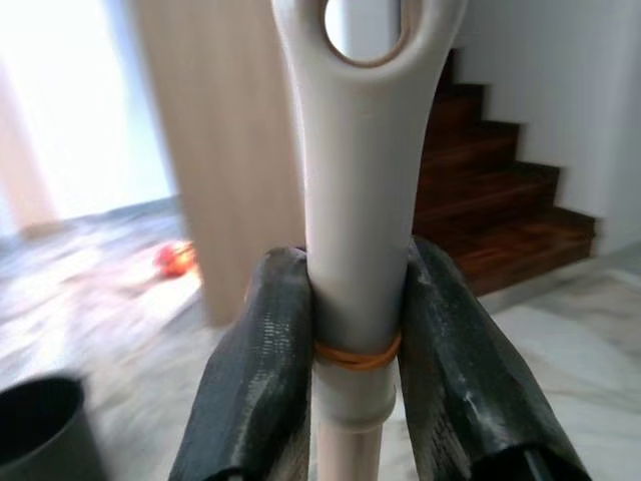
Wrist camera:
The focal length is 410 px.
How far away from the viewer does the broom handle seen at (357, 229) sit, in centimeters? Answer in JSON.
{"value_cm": 6.9}
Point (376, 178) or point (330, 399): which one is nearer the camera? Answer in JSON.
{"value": "point (376, 178)"}
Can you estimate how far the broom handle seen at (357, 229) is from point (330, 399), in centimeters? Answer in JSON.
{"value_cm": 4.5}
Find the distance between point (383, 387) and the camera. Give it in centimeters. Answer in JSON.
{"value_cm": 9.0}
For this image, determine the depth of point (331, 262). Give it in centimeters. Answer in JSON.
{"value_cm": 7.4}
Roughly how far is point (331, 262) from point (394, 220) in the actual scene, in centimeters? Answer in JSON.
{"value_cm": 1.3}
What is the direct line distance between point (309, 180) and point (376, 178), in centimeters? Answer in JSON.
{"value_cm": 1.3}
